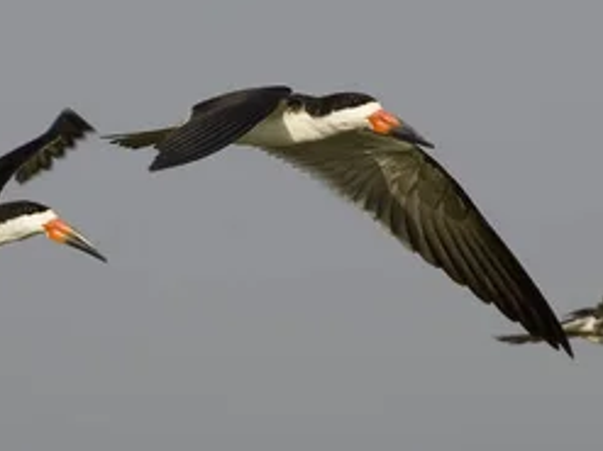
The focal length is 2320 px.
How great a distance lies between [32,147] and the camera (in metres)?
18.2

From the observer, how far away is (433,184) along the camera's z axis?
1685 cm

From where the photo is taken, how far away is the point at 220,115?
1525 centimetres

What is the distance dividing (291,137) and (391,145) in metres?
0.79

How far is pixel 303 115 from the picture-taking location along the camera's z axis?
53.8 ft

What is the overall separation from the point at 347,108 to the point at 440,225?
47.6 inches

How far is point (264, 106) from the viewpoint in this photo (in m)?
15.6

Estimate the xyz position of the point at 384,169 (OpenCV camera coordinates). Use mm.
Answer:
(608, -411, 16989)

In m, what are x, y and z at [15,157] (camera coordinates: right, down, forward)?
(-2.22, -0.53, 18.06)

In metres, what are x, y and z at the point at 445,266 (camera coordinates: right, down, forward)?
(1.03, 0.30, 16.66)

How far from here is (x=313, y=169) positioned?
17112mm

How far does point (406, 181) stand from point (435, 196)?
0.83 feet

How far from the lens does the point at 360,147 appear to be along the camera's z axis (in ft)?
55.5

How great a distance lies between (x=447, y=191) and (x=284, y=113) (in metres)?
1.36

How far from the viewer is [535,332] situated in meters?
16.4

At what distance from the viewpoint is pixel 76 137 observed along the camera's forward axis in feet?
62.6
